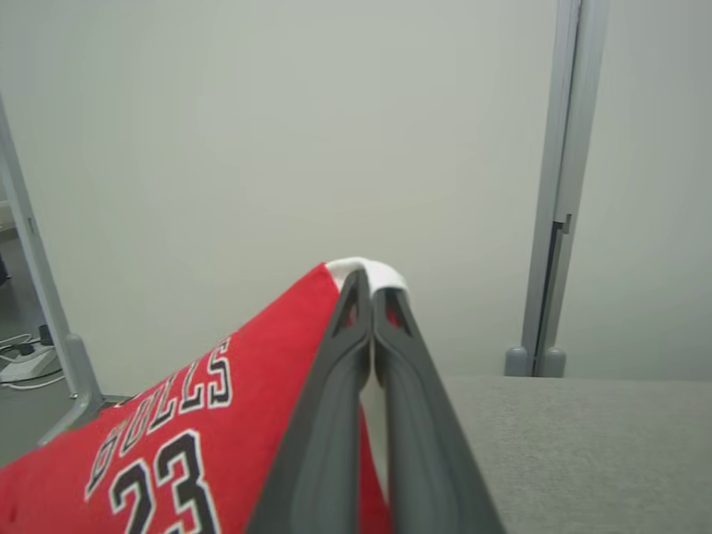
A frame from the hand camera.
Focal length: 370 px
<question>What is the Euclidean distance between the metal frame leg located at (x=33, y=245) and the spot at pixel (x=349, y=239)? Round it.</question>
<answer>Roughly 27 inches.</answer>
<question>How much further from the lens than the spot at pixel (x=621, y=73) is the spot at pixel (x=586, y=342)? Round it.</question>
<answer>Roughly 6 inches.</answer>
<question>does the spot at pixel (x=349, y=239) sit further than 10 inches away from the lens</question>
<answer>Yes.</answer>
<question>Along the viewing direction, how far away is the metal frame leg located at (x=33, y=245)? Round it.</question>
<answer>Roughly 31 inches.</answer>
